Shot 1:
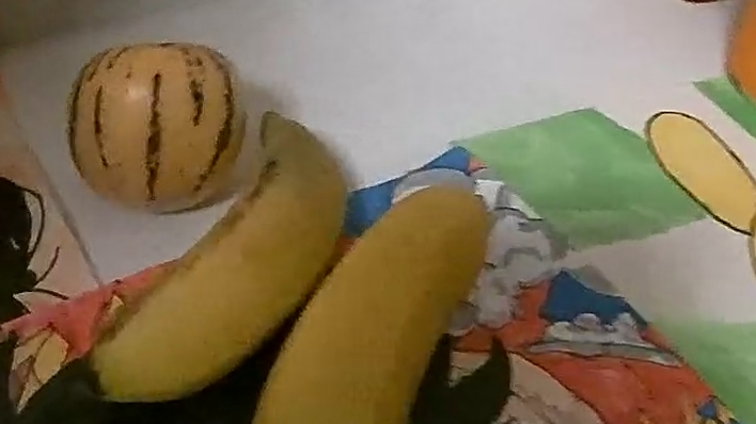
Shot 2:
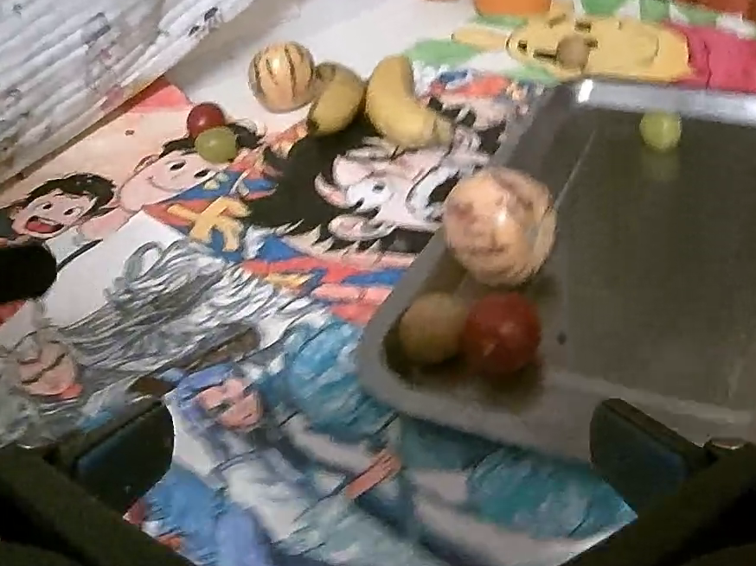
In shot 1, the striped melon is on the left.
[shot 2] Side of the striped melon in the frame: right.
